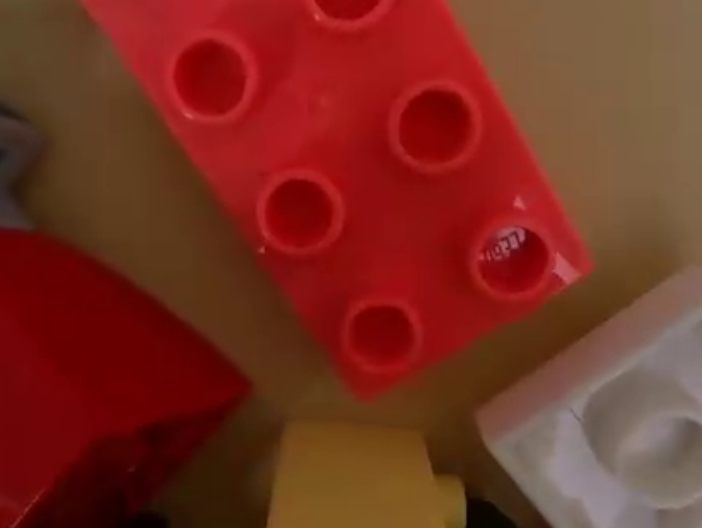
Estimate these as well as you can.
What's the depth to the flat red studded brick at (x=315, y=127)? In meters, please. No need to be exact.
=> 0.07 metres
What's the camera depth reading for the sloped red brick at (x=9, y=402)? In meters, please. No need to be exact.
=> 0.06 metres
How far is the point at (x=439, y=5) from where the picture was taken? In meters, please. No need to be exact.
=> 0.07 metres
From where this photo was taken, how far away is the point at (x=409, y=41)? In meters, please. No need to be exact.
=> 0.07 metres
